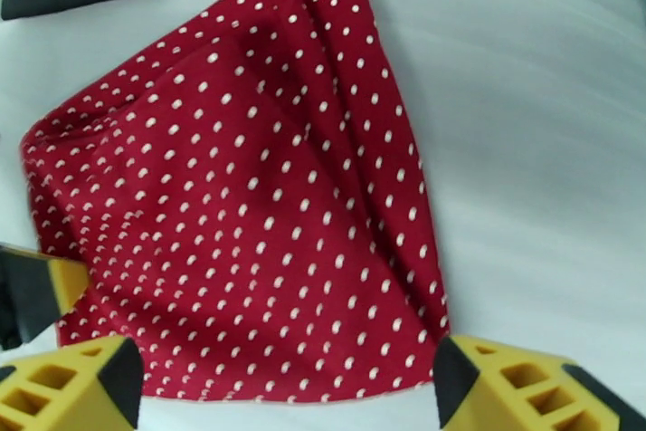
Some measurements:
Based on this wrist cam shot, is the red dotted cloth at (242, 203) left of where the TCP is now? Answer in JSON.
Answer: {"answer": true}
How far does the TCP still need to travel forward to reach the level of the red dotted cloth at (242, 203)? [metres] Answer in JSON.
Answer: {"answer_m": 0.097}
